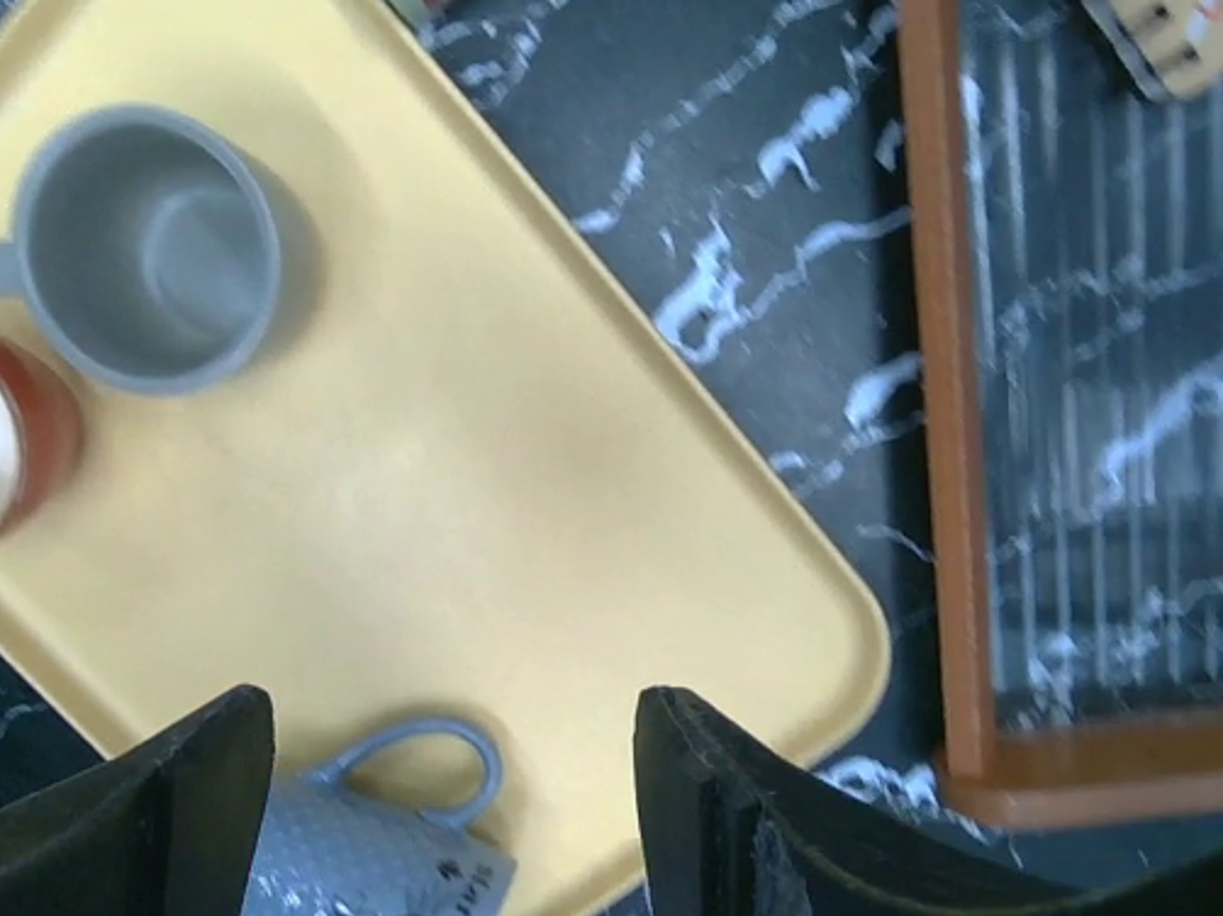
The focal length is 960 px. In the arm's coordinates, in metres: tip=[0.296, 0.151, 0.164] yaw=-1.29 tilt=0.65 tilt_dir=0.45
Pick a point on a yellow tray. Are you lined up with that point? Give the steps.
Yellow tray: at (471, 500)
Where the gripper would land if lowered straight down: (523, 534)
Offset right in the image ≈ -0.016 m
Offset up in the image ≈ 0.010 m
Image right, in the arm's axes = (cos(yaw), sin(yaw)) = (cos(-1.29), sin(-1.29)) = (0.277, -0.961)
Image up, in the arm's axes = (-sin(yaw), cos(yaw)) = (0.961, 0.277)
Move = offset right * image right + offset up * image up = -0.016 * (0.277, -0.961) + 0.010 * (0.961, 0.277) = (0.005, 0.018) m
New position = tip + move = (0.296, 0.151) + (0.005, 0.018) = (0.301, 0.169) m
Length of the move = sqrt(0.005^2 + 0.018^2) = 0.019 m
Lined up (within 0.02 m)? 0.019 < 0.02, so yes
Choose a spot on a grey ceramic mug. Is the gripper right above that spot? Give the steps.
Grey ceramic mug: at (142, 257)
Where the gripper would land if lowered straight down: (523, 534)
Offset right in the image ≈ -0.107 m
Offset up in the image ≈ 0.079 m
Image right, in the arm's axes = (cos(yaw), sin(yaw)) = (cos(-1.29), sin(-1.29)) = (0.277, -0.961)
Image up, in the arm's axes = (-sin(yaw), cos(yaw)) = (0.961, 0.277)
Move = offset right * image right + offset up * image up = -0.107 * (0.277, -0.961) + 0.079 * (0.961, 0.277) = (0.046, 0.125) m
New position = tip + move = (0.296, 0.151) + (0.046, 0.125) = (0.342, 0.276) m
Length of the move = sqrt(0.046^2 + 0.125^2) = 0.133 m
Lined up (within 0.02 m)? 0.133 >= 0.02, so no
